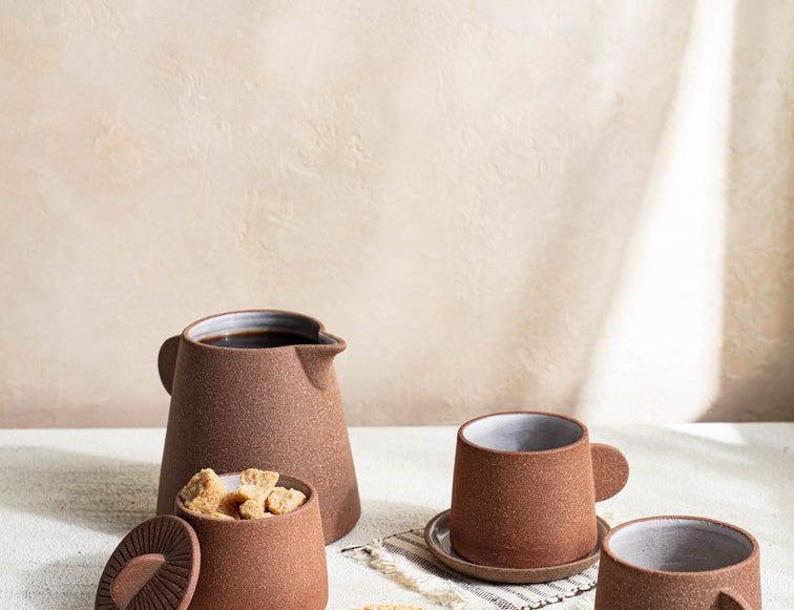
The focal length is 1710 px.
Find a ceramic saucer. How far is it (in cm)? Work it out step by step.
Location: (502, 574)
Opposite edges: (431, 549), (594, 562)
Apparent size = sqrt((594 - 431)^2 + (562 - 549)^2) = 164 px
Actual size ≈ 12.7 cm
Distance from the camera = focal length * actual size / apparent size = 1710 * 12.7 / 164 = 132.4 cm
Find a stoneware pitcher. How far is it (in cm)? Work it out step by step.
Location: (258, 406)
Opposite edges: (172, 337), (359, 505)
Apparent size = sqrt((359 - 172)^2 + (505 - 337)^2) = 251 px
Actual size ≈ 20.3 cm
Distance from the camera = focal length * actual size / apparent size = 1710 * 20.3 / 251 = 138.3 cm
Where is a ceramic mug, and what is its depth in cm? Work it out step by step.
Location: (529, 489)
Opposite edges: (450, 527), (615, 449)
Apparent size = sqrt((615 - 450)^2 + (527 - 449)^2) = 183 px
Actual size ≈ 14.1 cm
Distance from the camera = focal length * actual size / apparent size = 1710 * 14.1 / 183 = 131.8 cm
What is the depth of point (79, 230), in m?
1.740
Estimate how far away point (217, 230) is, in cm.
174.9
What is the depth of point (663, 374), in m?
1.831
